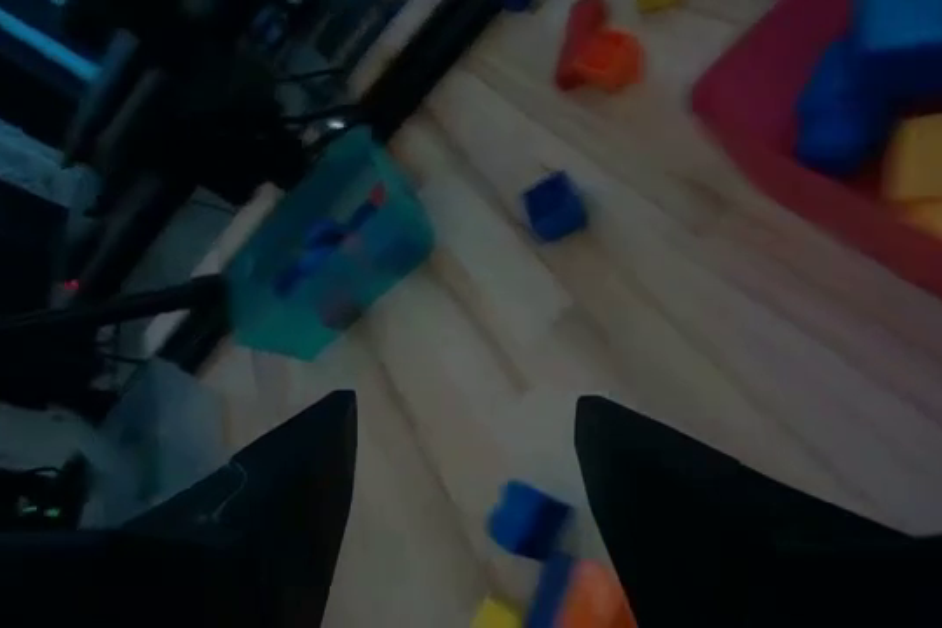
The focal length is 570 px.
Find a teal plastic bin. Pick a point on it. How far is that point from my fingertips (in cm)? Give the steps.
Where the fingertips would meet: pixel (473, 414), depth ≈ 10.9 cm
Teal plastic bin: pixel (337, 215), depth ≈ 53.8 cm
Forward = object depth - fingertip depth = 53.8 - 10.9 = 42.9 cm
Right of the fingertips ≈ -8.6 cm
Down from the fingertips ≈ -11.5 cm
Total distance = √(forward² + right² + down²) = √(42.9² + (-8.6)² + (-11.5)²) = 45.2 cm
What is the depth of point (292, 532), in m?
0.07
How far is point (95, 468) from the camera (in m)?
0.58
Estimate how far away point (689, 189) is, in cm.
32.2
